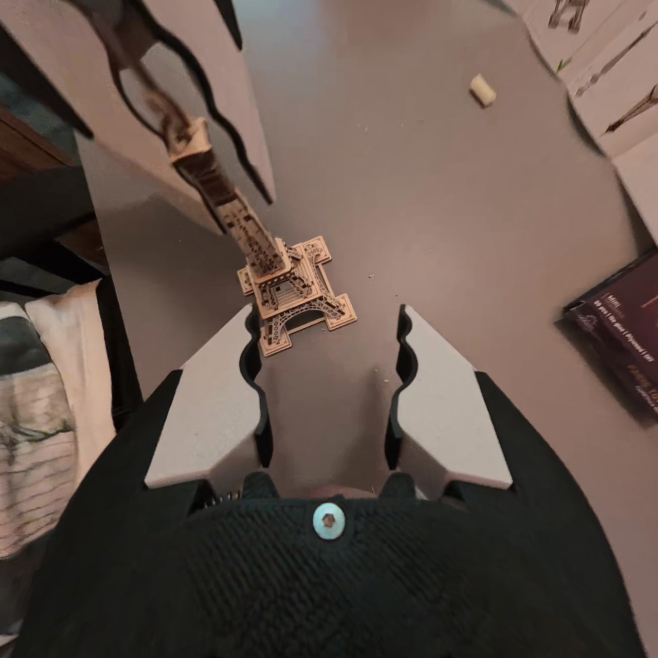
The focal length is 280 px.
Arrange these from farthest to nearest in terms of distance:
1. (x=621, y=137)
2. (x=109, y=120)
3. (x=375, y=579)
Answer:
(x=621, y=137), (x=109, y=120), (x=375, y=579)

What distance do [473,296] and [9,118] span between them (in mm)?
1074

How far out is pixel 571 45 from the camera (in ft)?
0.769

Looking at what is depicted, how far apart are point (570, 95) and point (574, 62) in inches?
0.96

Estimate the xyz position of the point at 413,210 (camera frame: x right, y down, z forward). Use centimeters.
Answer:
(7.5, -10.5, 24.4)

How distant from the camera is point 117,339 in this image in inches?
12.39

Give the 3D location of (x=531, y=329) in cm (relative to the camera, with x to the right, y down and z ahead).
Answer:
(15.6, 0.0, 21.3)

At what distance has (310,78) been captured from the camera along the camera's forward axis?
0.286 m

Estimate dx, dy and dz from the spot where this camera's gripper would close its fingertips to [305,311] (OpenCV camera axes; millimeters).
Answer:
(-19, 0, 63)

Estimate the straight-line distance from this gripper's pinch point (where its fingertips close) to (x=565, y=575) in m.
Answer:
0.126

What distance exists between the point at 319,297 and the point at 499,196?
0.588 feet

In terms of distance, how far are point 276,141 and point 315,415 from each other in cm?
26.7

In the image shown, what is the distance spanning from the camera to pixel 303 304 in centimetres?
20.4

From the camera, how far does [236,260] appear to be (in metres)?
0.257

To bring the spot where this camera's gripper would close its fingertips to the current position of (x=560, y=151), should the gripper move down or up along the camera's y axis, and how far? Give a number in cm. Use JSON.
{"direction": "up", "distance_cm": 13.7}

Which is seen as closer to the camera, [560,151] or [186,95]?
[560,151]

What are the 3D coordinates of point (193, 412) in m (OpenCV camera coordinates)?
(-0.037, 0.022, 0.075)

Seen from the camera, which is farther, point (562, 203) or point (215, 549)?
point (562, 203)

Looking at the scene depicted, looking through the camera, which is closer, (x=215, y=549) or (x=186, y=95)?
(x=215, y=549)

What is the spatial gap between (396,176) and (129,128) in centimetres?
20.7

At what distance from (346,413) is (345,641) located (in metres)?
0.183

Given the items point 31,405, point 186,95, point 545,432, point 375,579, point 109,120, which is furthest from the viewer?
point 186,95

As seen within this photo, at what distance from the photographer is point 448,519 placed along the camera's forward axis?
0.050m

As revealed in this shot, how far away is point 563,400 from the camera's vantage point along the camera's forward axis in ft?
0.657

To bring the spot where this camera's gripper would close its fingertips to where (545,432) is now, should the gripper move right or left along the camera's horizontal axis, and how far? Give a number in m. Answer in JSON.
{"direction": "right", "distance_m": 0.155}

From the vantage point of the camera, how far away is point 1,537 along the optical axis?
0.751 feet

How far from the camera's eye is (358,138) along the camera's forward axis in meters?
0.265
